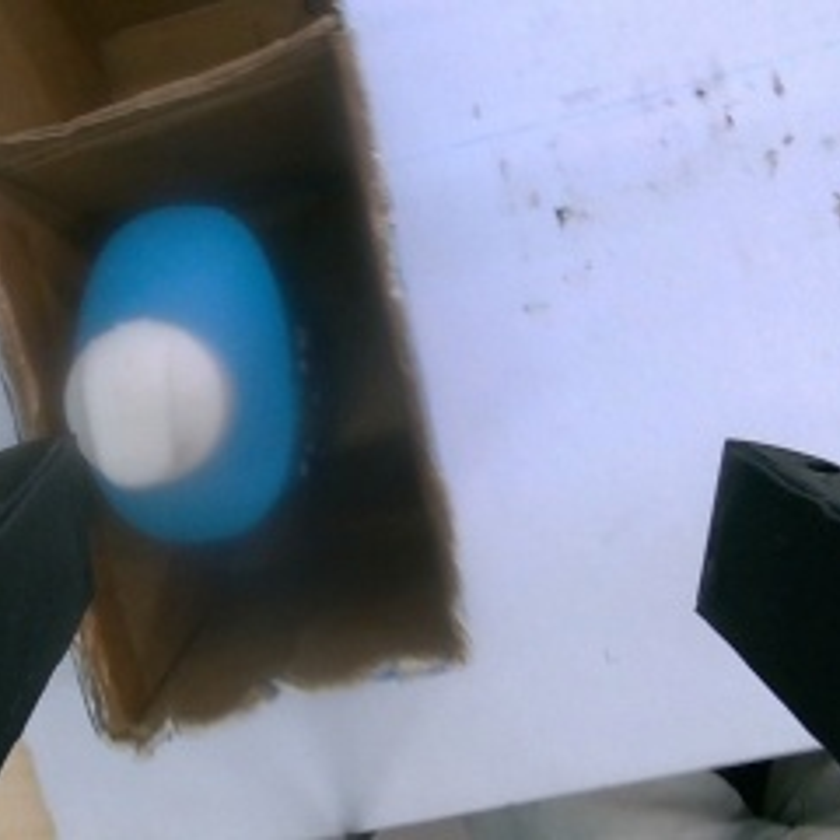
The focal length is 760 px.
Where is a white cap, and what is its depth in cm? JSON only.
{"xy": [145, 383], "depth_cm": 14.2}
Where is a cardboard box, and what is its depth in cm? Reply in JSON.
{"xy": [124, 106], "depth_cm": 17.4}
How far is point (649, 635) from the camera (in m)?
0.339
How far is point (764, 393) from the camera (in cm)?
32.7
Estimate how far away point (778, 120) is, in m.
0.318
